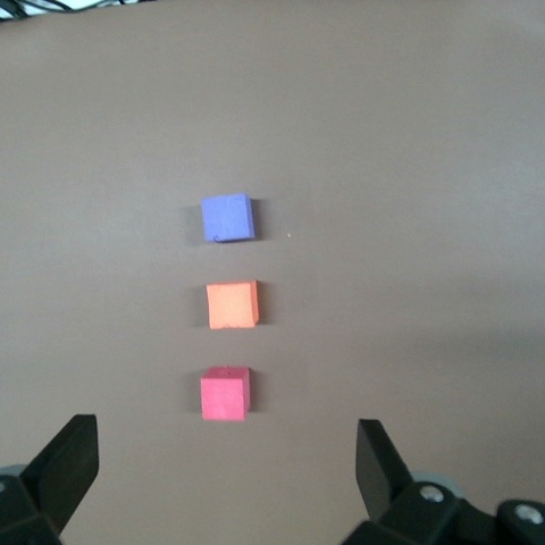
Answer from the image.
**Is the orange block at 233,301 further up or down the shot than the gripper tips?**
up

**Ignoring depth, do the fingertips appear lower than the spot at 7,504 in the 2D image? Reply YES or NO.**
NO

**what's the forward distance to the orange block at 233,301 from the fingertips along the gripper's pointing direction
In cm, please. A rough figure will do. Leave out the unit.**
43

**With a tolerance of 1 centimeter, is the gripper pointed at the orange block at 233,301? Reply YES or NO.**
NO

